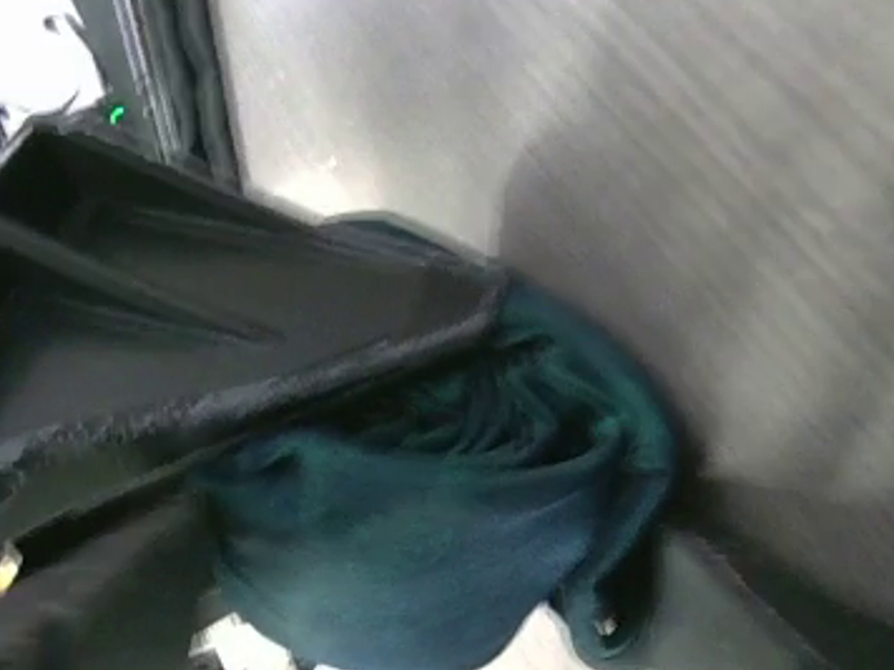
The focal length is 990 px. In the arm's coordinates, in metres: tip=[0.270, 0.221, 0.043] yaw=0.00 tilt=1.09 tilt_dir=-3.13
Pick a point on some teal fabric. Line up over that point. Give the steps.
Teal fabric: pixel (398, 530)
Going straight down, the gripper lands at: (609, 442)
Offset right in the image: about 0.004 m
Offset up in the image: about 0.007 m (as if seen from straight overhead; perspective puts the point's pixel below the landing spot)
Image right, in the arm's axes = (cos(yaw), sin(yaw)) = (cos(0.00), sin(0.00)) = (1.000, 0.000)
Image up, in the arm's axes = (-sin(yaw), cos(yaw)) = (0.000, 1.000)
Move = offset right * image right + offset up * image up = 0.004 * (1.000, 0.000) + 0.007 * (0.000, 1.000) = (0.004, 0.007) m
Goal = tip + move = (0.270, 0.221) + (0.004, 0.007) = (0.274, 0.228) m
Distance to move = sqrt(0.004^2 + 0.007^2) = 0.008 m
Lined up before moving (within 0.02 m)? 0.008 < 0.02, so yes
